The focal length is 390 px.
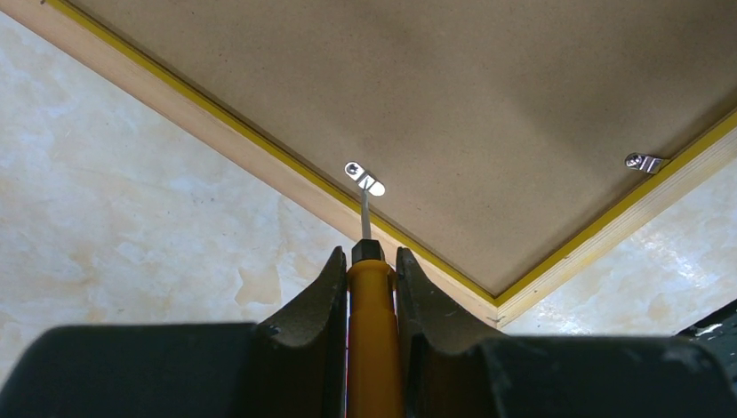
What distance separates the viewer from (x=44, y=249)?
0.781 feet

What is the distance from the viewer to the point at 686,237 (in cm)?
21.3

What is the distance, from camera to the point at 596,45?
0.520ft

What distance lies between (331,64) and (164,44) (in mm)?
73

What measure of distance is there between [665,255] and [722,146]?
0.249 ft

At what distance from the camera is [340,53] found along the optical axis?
0.544 feet

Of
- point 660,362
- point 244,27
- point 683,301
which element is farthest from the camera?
point 683,301

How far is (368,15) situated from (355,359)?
0.438ft

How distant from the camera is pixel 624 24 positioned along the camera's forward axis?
154mm

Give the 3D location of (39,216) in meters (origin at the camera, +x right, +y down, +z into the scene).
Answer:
(-0.192, 0.004, 0.226)

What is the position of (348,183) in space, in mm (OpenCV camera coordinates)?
(-10, -13, 197)

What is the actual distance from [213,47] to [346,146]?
7.2 centimetres

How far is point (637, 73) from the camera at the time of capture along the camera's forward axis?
0.163 metres

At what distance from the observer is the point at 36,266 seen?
0.245 m

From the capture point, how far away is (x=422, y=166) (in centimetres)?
19.1

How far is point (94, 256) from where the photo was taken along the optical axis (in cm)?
23.9

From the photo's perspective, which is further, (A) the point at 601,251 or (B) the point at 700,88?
(A) the point at 601,251

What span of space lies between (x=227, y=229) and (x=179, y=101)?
3.15 inches

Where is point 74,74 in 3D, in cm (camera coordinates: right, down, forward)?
(-14.0, -6.4, 18.4)

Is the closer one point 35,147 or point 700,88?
point 700,88

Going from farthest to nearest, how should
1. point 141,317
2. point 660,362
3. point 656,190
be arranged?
point 141,317 → point 656,190 → point 660,362

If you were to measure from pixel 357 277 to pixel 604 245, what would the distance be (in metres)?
0.155

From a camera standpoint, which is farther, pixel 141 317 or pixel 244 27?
pixel 141 317
